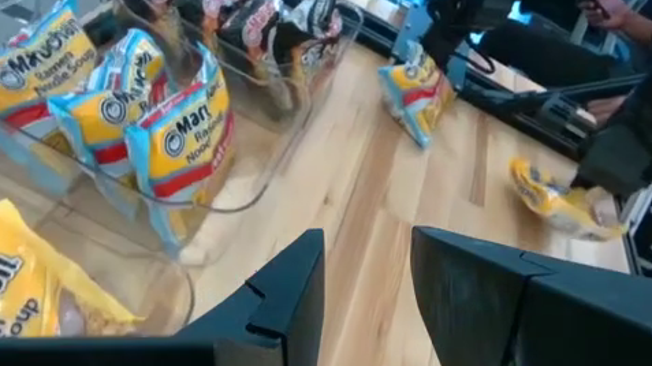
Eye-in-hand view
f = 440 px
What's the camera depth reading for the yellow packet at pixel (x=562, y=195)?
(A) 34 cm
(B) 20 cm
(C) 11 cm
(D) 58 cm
(D)
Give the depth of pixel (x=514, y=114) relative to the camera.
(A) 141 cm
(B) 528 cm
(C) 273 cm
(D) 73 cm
(D)
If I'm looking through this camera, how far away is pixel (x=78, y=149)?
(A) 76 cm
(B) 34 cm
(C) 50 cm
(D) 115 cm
(B)
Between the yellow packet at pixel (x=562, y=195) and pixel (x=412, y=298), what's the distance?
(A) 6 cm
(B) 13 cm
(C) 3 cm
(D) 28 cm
(D)
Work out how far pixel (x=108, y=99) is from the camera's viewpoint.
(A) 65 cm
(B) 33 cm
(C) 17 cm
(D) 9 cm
(B)
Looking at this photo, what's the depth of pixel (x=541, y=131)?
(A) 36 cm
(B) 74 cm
(B)
